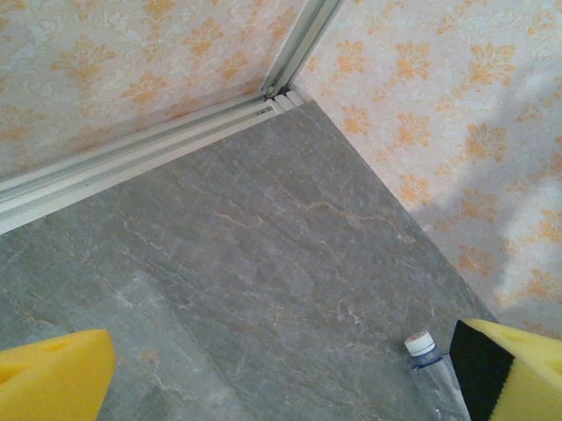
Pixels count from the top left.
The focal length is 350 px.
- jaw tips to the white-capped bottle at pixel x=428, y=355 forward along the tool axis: 22.3 centimetres
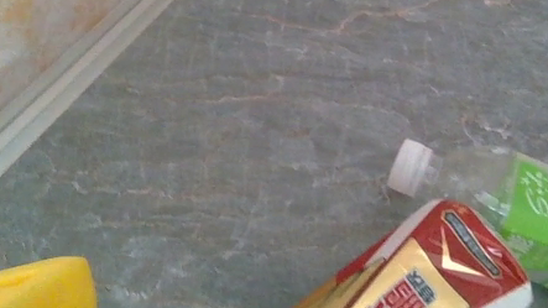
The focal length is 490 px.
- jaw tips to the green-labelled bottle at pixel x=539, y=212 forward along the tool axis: 13.4 centimetres
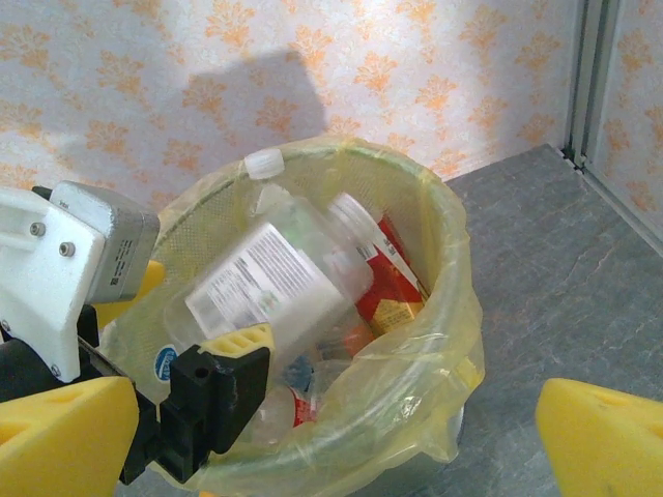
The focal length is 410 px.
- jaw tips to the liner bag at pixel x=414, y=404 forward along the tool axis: 7.5 centimetres
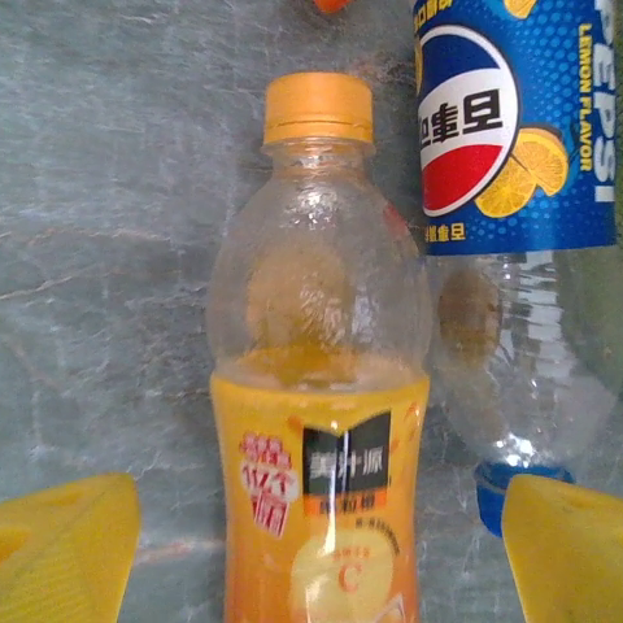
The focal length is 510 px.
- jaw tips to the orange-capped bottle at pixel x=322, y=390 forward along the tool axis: 3.2 centimetres
